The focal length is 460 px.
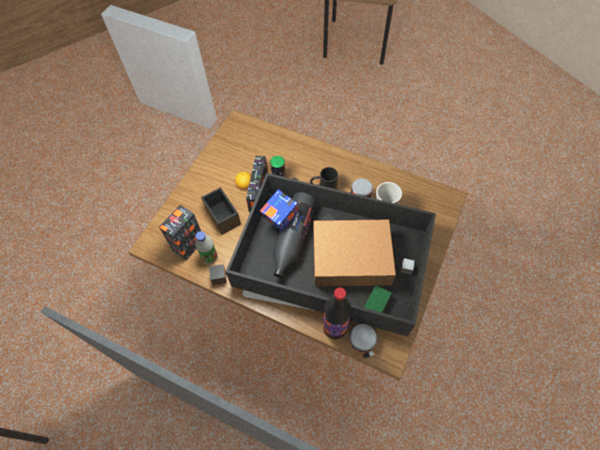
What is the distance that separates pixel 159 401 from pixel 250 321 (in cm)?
52.7

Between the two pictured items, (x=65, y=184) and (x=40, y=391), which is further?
(x=65, y=184)

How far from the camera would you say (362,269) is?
4.874 feet

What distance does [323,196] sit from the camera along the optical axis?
1.646 meters

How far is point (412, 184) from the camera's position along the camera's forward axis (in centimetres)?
175.3

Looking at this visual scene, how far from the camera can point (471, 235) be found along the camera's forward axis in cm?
241.5

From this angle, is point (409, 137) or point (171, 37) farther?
point (409, 137)

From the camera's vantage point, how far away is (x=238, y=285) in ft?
5.006

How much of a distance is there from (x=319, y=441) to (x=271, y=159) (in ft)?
3.914

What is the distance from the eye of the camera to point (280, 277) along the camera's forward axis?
1533 millimetres

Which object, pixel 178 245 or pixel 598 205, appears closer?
pixel 178 245

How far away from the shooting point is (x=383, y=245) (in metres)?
1.527

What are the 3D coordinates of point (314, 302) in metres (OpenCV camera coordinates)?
(0.046, 0.243, 1.451)

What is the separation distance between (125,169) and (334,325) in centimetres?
183.5

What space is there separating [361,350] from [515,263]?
50.91 inches

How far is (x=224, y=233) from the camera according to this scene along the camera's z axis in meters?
1.660

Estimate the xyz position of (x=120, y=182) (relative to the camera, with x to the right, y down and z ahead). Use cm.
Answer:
(-102.1, -24.1, 262.9)
